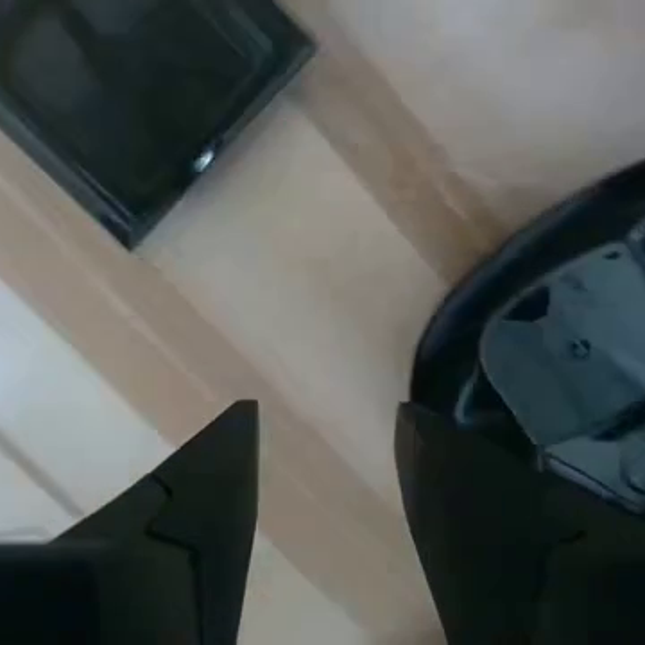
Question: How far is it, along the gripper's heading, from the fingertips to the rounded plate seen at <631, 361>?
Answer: 1.9 cm

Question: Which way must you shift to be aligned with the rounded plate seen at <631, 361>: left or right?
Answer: right

